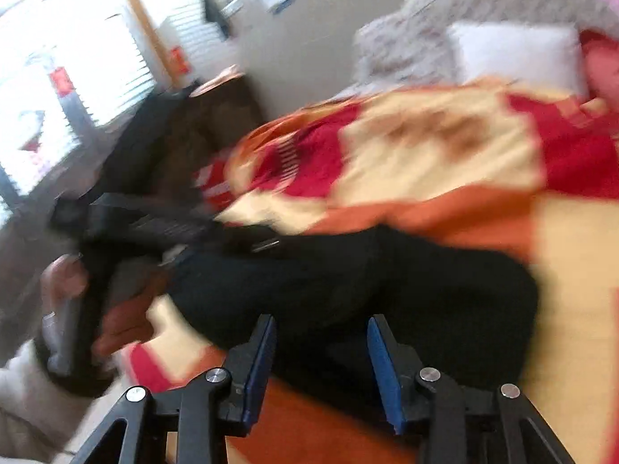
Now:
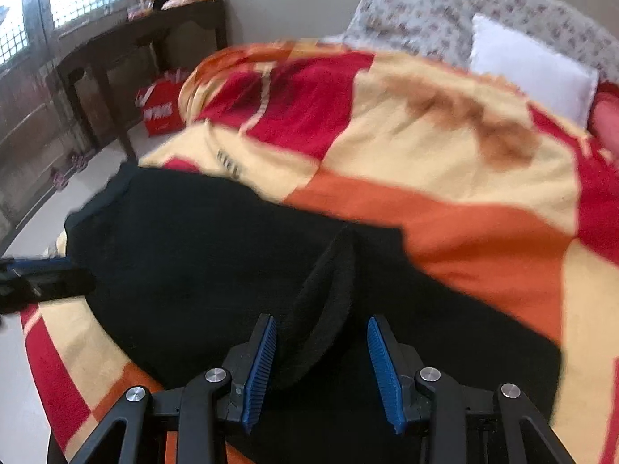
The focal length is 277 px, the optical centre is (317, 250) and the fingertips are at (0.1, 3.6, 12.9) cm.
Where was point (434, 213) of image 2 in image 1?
[412, 211]
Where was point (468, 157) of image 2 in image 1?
[435, 160]
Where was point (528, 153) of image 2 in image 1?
[483, 138]
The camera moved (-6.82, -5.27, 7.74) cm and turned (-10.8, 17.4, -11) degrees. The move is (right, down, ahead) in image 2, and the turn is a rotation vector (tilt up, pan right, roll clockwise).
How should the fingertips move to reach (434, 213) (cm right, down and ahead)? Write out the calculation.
In image 1: (412, 211)
Lens distortion: small
Without the rotation = (412, 211) rotated by (10.8, -17.4, 11) degrees = (337, 170)
Parallax in x = 337 - 434 = -97 px
Pixels from centre = 337 - 317 = 20 px
Depth = (focal length * move right - pixels from centre * move ahead) / parallax = (277 * (-6.82) - 20 * 7.74) / (-97) = (-1889.14 - 154.8) / (-97) = -2043.94 / (-97) = 21.1 cm
Right of the camera ~ 9.6 cm
Down from the camera ~ -3.1 cm
From the fingertips = (right, down, depth) - fingertips = (9.6, -3.1, 21.1) - (0.1, 3.6, 12.9) = (9.5, -6.7, 8.2) cm
Between the fingers? no
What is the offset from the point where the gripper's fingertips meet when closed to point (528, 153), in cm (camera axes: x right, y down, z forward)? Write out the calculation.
In image 1: (483, 138)
Lens distortion: too large to triangulate
Depth ~ 19.4 cm
Right of the camera ~ 20.2 cm
Down from the camera ~ -9.3 cm
From the fingertips = (right, down, depth) - fingertips = (20.2, -9.3, 19.4) - (0.1, 3.6, 12.9) = (20.1, -12.9, 6.5) cm
Between the fingers? no
